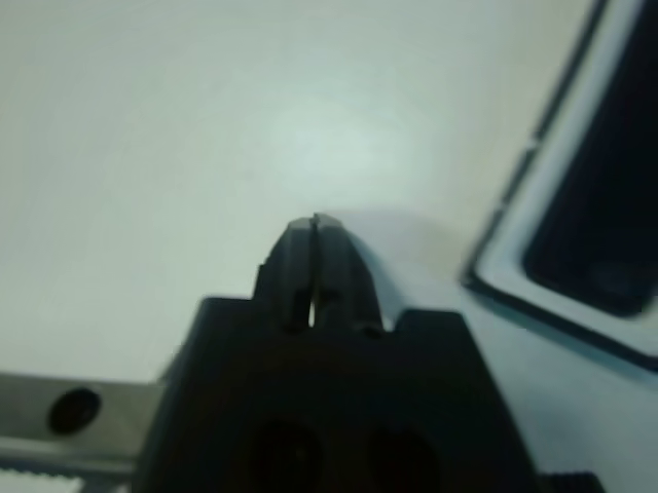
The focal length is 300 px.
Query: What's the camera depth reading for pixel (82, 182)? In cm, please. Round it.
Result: 18cm
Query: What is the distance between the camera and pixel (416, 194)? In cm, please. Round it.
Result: 10cm
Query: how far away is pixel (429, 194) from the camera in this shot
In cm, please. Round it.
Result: 10cm
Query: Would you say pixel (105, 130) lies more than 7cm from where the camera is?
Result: Yes
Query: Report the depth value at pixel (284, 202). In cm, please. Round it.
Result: 12cm
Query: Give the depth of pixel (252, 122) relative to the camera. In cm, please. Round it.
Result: 13cm
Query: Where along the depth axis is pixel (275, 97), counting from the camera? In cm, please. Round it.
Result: 12cm
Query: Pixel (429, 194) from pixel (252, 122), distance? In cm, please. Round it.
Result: 8cm
